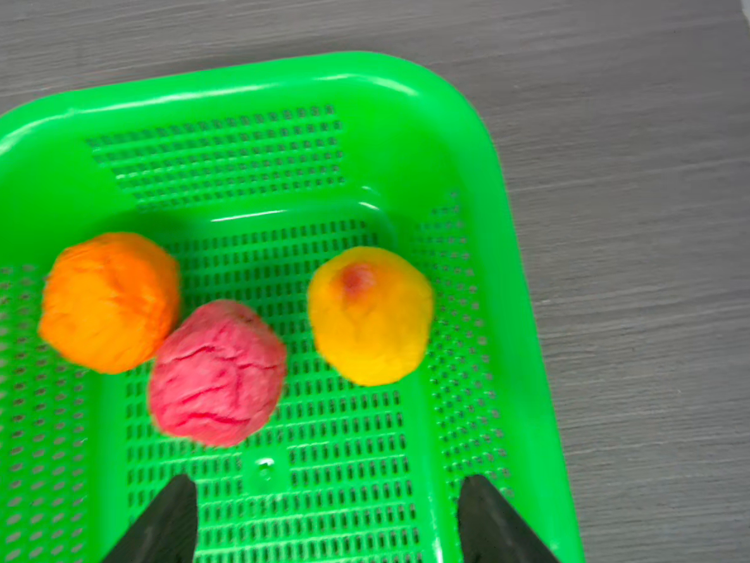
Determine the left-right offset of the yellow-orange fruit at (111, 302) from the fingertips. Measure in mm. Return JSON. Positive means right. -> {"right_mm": -116}
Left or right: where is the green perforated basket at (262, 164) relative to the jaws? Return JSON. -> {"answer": "left"}
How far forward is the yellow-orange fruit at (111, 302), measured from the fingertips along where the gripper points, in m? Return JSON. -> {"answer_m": 0.119}
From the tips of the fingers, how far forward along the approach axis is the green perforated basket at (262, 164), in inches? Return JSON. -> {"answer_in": 7.1}
